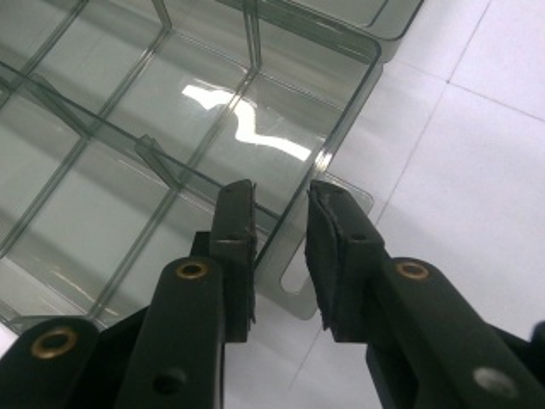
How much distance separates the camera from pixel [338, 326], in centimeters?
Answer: 8.4 centimeters.
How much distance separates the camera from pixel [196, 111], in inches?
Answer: 6.2 inches.
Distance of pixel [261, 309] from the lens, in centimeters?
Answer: 13.6 centimeters.
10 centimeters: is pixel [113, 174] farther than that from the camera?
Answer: Yes.
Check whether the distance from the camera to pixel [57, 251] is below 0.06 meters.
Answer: No.
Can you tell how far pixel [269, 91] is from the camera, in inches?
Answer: 6.3 inches.
